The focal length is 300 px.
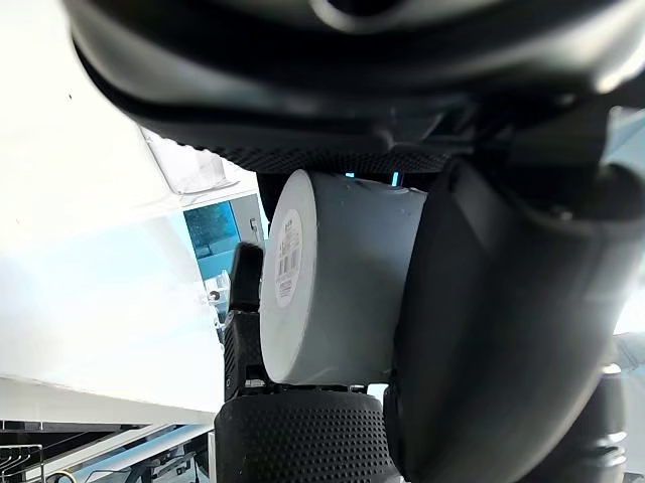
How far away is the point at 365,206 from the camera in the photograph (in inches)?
2.78

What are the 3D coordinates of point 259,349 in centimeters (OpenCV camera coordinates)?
(-3.8, 4.6, 14.7)

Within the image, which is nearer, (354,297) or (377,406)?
(354,297)

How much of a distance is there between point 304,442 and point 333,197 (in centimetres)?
10.6

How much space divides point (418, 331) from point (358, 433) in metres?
0.11

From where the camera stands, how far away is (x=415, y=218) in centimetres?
7.4

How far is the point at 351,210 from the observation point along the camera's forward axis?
69 mm

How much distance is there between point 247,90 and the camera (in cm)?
4.7

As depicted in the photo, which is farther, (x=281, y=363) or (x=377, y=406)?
(x=377, y=406)

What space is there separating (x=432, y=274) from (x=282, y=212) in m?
0.05

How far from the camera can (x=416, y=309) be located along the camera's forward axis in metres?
0.06

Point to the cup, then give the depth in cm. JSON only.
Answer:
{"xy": [342, 282], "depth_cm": 6.5}

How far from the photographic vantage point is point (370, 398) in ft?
0.51

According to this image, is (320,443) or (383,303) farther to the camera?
(320,443)

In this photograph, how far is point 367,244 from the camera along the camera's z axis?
67 mm

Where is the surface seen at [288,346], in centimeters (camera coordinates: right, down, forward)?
(-1.1, 2.2, 7.2)

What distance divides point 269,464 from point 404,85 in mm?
127

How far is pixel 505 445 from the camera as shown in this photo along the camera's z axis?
50 mm
